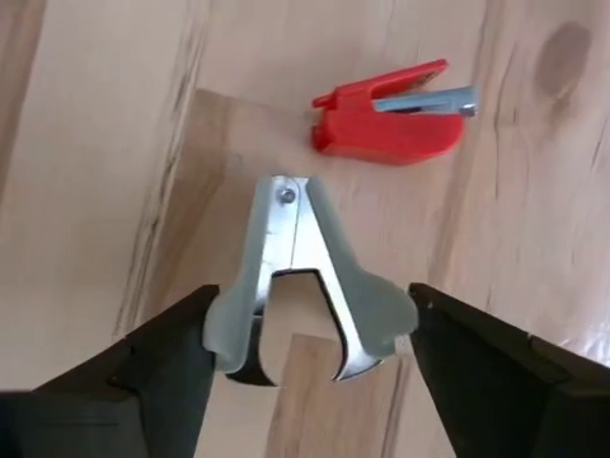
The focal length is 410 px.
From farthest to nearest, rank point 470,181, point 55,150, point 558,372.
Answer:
point 470,181 → point 55,150 → point 558,372

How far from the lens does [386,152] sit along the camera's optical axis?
0.376 feet

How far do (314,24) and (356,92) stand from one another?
0.029m

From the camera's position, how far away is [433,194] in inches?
5.15

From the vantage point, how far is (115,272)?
0.114m

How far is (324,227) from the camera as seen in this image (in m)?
0.100

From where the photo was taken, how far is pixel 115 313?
0.374ft

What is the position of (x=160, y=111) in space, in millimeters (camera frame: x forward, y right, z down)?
(114, -41, -33)

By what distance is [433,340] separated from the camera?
9.3cm

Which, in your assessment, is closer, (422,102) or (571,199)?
(422,102)

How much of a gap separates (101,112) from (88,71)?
0.012m

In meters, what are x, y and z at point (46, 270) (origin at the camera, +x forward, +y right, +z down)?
(0.110, -0.072, 0.012)

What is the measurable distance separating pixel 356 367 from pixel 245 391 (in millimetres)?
45

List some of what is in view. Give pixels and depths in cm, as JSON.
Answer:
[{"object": "pale grey stapler remover", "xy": [341, 267], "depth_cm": 9.7}, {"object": "small red stapler", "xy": [388, 117], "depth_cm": 11.1}]

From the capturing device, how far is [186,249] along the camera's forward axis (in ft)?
0.384

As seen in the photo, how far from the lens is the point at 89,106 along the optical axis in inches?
4.36

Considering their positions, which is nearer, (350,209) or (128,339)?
(128,339)

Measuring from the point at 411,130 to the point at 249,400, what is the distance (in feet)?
0.295
